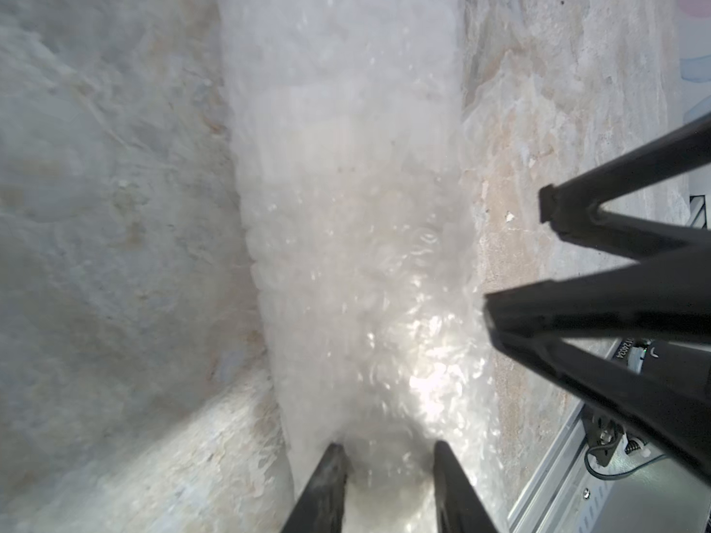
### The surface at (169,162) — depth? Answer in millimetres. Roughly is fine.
113

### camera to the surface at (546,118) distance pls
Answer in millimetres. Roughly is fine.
208

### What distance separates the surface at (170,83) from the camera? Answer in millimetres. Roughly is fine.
112

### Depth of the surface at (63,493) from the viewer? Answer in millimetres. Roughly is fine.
107

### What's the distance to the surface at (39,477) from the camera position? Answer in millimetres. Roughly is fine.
104

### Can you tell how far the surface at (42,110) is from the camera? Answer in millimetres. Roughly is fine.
99

